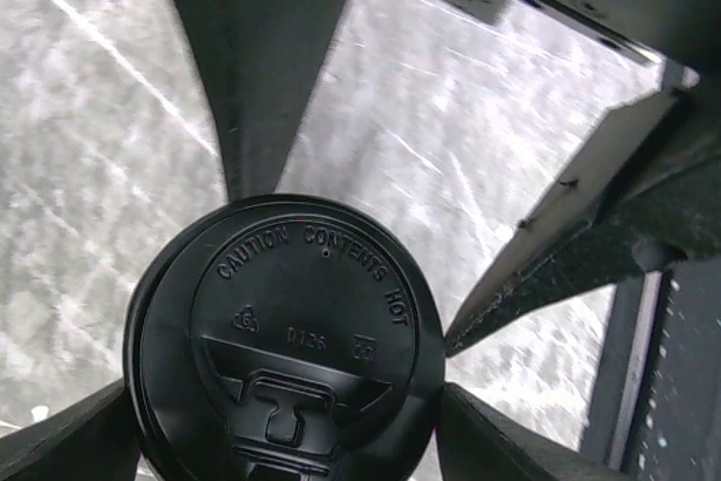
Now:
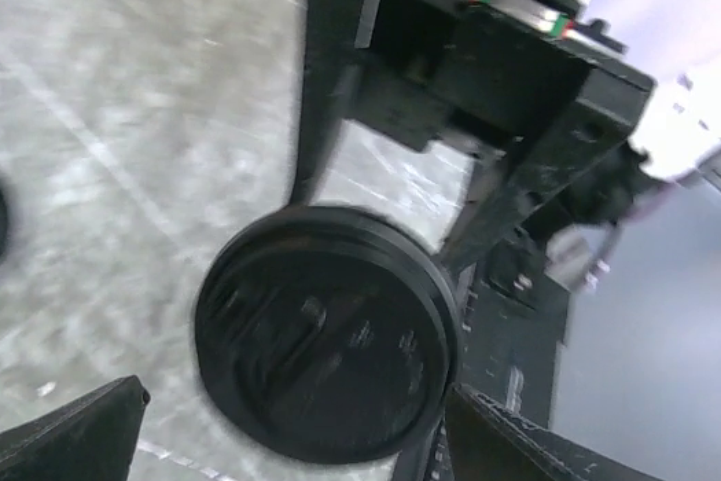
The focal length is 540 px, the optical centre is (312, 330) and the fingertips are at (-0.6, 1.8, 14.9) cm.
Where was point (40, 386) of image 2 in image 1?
[34, 407]
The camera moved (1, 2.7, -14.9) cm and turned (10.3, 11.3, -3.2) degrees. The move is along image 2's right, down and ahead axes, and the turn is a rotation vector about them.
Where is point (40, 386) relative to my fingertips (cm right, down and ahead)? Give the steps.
In image 1: (34, 407)
Lens distortion: small
Corrected for the turn = (34, 407) rotated by (-10.3, -11.3, 3.2) degrees = (-143, 506)
Shift in x = -143 - 40 = -183 px
Pixels from centre = -143 - 312 = -455 px
Depth = (focal length * move right - pixels from centre * move ahead) / shift = (540 * 1 - (-455) * (-14.9)) / (-183) = (540 - 6779.5) / (-183) = -6239.5 / (-183) = 34.1 cm
Right of the camera ~ -17.4 cm
Down from the camera ~ 3.6 cm
From the fingertips = (right, down, depth) - fingertips = (-17.4, 3.6, 34.1) - (-0.6, 1.8, 14.9) = (-16.8, 1.8, 19.2) cm
Between the fingers? no
